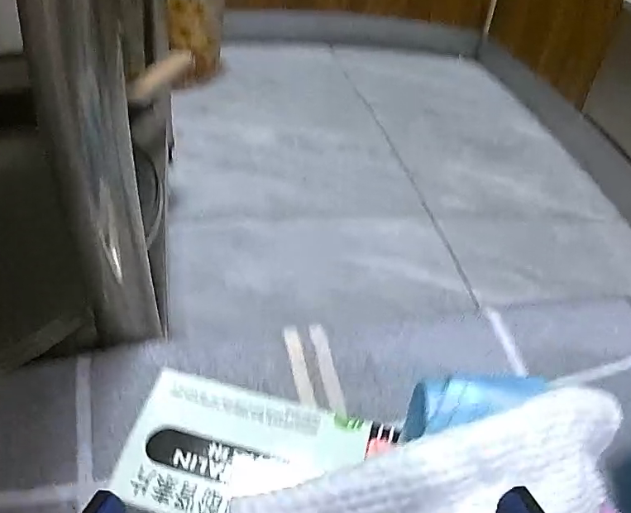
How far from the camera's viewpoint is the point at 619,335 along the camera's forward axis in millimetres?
313

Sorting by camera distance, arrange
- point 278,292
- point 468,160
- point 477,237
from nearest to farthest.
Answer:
point 278,292 → point 477,237 → point 468,160

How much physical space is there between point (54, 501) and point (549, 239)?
800mm

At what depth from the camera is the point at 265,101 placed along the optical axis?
101.9 centimetres

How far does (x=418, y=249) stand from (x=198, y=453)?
55.9cm

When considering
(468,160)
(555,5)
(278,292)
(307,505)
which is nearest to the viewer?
(307,505)

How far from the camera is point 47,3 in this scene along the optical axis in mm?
143

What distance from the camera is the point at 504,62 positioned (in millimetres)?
1271

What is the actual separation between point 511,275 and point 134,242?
0.60 meters

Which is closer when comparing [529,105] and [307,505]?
[307,505]

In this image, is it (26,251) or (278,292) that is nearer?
(26,251)

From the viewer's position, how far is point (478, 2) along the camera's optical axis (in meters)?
1.27

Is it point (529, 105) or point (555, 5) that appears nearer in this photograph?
point (555, 5)

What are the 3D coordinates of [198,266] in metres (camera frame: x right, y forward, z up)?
(-0.149, 0.646, -0.010)

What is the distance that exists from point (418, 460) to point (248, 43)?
1312 millimetres

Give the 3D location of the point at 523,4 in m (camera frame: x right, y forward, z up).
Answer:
(0.530, 1.137, 0.684)

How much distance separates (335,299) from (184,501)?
0.45m

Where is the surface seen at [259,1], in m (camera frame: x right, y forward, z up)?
(-0.136, 1.185, 0.663)

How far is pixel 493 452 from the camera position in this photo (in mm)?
139

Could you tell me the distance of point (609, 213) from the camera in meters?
0.90

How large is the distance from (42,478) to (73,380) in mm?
57

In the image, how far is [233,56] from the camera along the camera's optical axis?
119.6 centimetres

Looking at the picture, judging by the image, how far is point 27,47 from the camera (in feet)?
0.51
